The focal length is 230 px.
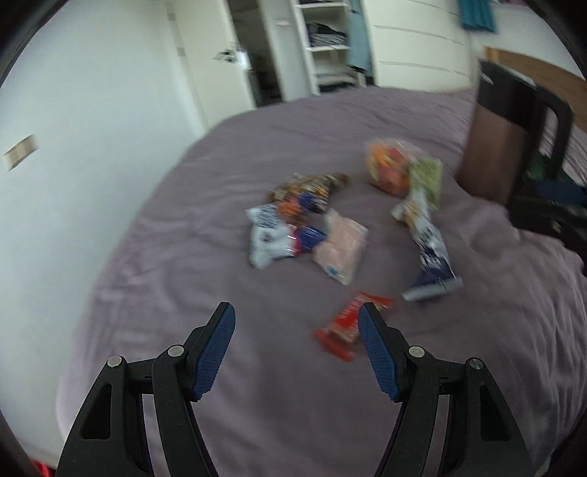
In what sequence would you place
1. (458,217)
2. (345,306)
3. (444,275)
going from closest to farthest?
(444,275) → (345,306) → (458,217)

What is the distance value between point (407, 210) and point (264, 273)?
15.4cm

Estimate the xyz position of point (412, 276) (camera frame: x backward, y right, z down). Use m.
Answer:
(-0.172, 0.100, 0.023)

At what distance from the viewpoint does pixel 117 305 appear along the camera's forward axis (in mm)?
212

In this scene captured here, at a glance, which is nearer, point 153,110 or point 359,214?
point 359,214

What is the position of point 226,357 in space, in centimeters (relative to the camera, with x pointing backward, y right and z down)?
(-15.1, -5.1, 8.1)

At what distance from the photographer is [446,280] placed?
13.5 cm

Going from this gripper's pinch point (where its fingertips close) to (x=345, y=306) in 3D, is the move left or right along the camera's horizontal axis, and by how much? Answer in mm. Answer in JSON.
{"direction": "right", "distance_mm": 40}

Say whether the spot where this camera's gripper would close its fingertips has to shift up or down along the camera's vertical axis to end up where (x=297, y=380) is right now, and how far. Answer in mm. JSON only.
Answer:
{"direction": "down", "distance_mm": 53}

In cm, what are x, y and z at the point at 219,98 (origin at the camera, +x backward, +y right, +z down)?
(-136.3, -56.6, -113.8)

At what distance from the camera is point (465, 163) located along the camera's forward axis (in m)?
0.264

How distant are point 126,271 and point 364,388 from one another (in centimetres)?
32.0

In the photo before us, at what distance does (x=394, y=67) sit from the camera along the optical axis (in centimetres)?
98.6

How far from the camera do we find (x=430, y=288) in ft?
0.465

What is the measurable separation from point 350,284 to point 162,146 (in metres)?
1.568

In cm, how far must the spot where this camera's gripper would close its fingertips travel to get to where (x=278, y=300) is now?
5.5

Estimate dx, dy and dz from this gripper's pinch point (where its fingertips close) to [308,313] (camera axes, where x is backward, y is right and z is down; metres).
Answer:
(-0.040, 0.011, 0.015)

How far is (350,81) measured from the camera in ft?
3.895

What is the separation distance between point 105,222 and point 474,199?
1255 millimetres

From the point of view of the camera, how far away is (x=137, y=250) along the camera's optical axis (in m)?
0.286

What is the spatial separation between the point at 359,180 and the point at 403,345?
251mm

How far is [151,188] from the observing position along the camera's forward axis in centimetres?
112.1

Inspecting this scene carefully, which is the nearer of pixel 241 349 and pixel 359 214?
pixel 241 349

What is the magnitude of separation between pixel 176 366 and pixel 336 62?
1.841 m

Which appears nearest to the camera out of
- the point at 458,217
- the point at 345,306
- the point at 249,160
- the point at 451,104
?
the point at 345,306

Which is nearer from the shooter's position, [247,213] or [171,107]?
[247,213]

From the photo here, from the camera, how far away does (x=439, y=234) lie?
16.6 cm
